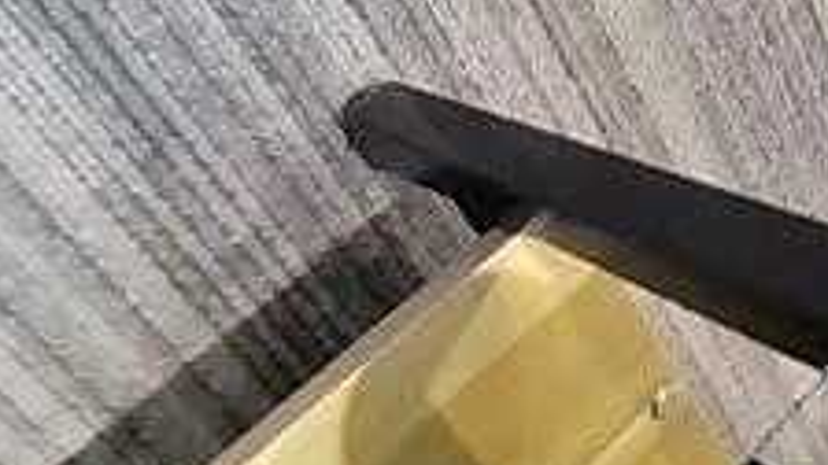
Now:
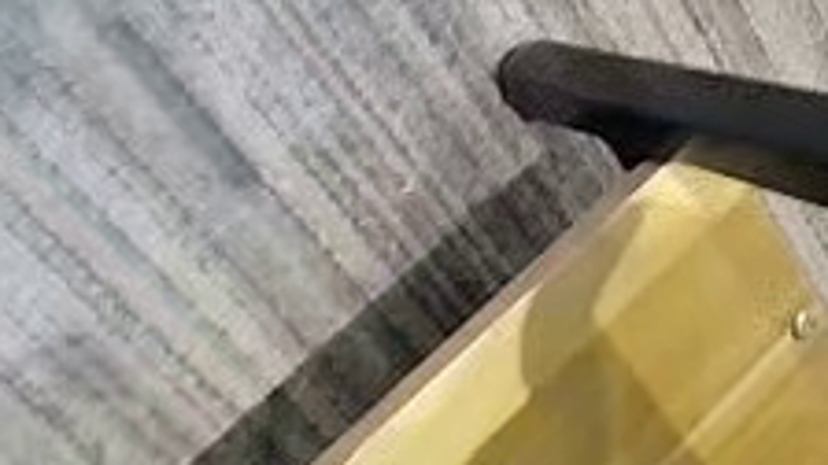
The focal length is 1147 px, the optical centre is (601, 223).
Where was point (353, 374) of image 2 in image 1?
[163, 443]
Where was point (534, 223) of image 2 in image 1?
[379, 277]
